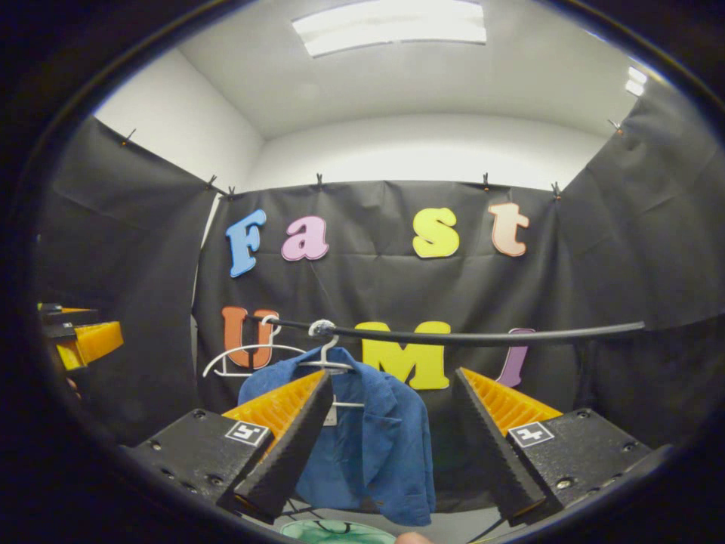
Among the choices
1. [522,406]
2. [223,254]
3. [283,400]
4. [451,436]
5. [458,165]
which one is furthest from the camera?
[458,165]

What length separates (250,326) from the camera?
3.036 feet

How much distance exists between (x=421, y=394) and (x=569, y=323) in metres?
0.684

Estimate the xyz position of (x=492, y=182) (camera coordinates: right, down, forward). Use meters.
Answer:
(0.656, -0.539, 1.051)

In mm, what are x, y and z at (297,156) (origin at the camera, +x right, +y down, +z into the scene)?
(-617, -1183, 1919)

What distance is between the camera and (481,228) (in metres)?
0.909

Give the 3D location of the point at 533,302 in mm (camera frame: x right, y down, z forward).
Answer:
(667, 135, 773)

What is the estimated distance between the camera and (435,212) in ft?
3.136

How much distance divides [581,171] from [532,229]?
1.484 feet

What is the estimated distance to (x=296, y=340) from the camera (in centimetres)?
87.5

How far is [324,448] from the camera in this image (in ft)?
1.179

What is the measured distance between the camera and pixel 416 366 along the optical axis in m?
0.775

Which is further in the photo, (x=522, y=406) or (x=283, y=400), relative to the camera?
(x=283, y=400)

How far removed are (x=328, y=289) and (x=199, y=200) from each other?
33.84 inches

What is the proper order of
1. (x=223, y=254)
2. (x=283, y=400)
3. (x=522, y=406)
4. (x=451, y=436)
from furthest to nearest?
(x=223, y=254)
(x=451, y=436)
(x=283, y=400)
(x=522, y=406)

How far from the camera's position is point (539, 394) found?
0.657m

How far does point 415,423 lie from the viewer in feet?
1.145

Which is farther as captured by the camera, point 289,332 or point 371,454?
point 289,332

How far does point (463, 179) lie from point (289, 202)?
2.827 feet

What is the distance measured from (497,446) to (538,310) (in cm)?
96.5

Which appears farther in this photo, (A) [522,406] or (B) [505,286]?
(B) [505,286]

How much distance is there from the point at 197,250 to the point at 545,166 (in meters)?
2.566

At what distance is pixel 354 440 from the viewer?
38.0 cm
